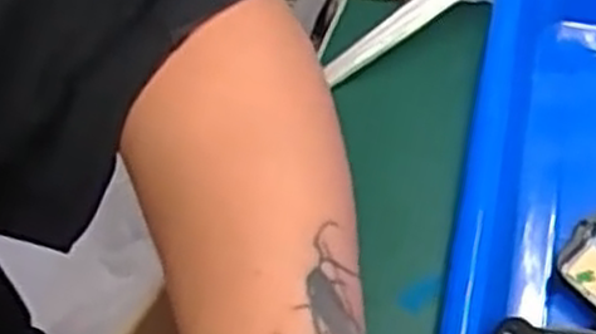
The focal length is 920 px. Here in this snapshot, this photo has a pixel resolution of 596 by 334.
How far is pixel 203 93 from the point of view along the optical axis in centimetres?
29.7

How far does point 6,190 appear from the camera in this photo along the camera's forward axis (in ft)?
1.231

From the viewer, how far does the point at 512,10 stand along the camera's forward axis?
1.213 ft

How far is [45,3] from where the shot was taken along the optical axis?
29.9 centimetres

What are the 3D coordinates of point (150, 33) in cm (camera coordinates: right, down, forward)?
(-4.7, -4.4, 30.8)

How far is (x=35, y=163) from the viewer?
345 mm

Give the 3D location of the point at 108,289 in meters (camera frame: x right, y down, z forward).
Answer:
(-0.197, 0.129, 1.020)

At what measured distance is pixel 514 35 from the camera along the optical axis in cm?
36.8

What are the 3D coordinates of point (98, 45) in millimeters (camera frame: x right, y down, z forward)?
(-63, -39, 308)

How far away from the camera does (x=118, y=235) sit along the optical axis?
3.560 ft

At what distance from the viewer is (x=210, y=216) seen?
267mm

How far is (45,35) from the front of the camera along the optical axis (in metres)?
0.304
